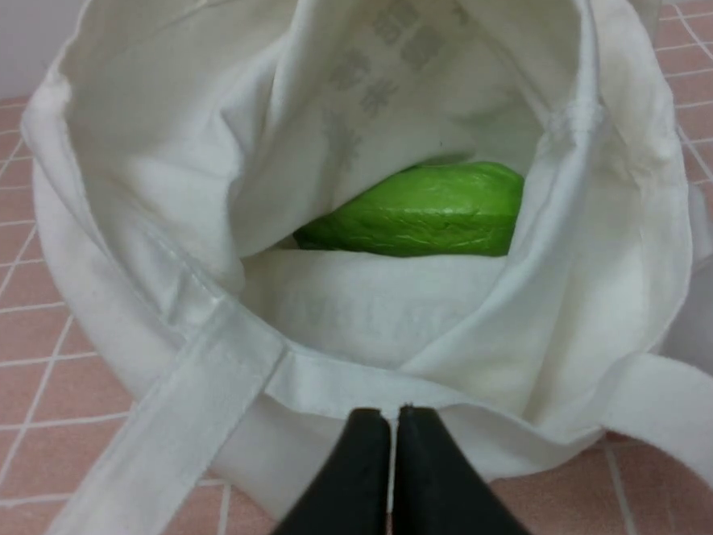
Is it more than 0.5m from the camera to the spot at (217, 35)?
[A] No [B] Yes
A
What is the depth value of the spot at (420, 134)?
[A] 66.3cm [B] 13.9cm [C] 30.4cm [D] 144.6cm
C
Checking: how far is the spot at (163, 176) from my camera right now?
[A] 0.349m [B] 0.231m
B
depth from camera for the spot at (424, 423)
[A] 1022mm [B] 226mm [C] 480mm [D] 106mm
D
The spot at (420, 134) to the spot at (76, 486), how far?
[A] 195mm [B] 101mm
A
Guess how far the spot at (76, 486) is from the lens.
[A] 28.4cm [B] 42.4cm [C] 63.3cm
A
